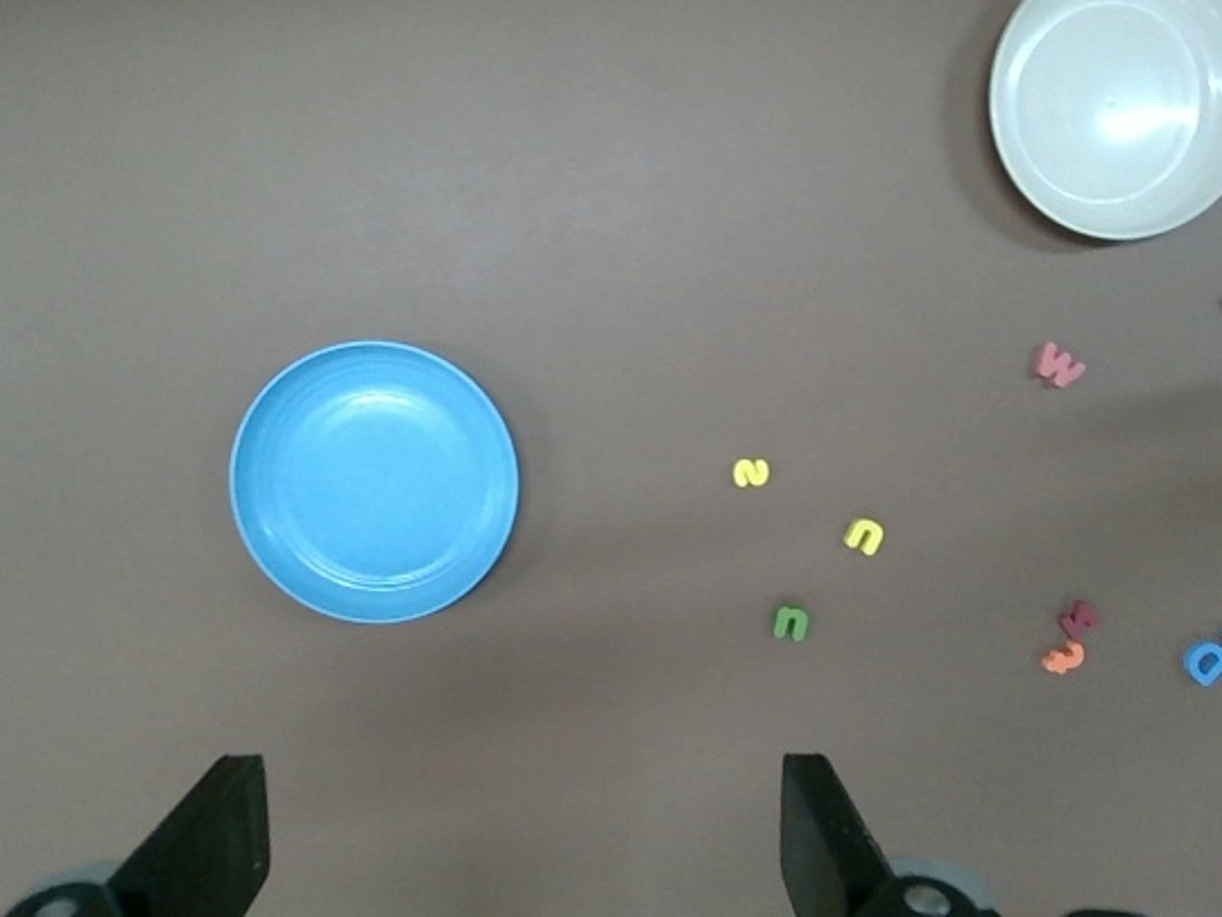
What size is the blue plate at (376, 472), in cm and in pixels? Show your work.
Real size ≈ 19.7 cm
Edges: (231, 482), (517, 482)
Size in pixels = 517 − 231 = 286 px
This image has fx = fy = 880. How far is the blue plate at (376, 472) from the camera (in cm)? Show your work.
Depth = focal length × real size / size in pixels = 880 × 19.7 / 286 = 60.6 cm
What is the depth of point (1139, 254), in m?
0.640
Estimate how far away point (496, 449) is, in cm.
61.8
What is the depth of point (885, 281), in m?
0.633
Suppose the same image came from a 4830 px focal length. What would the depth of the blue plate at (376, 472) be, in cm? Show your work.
Depth = focal length × real size / size in pixels = 4830 × 19.7 / 286 = 332.7 cm
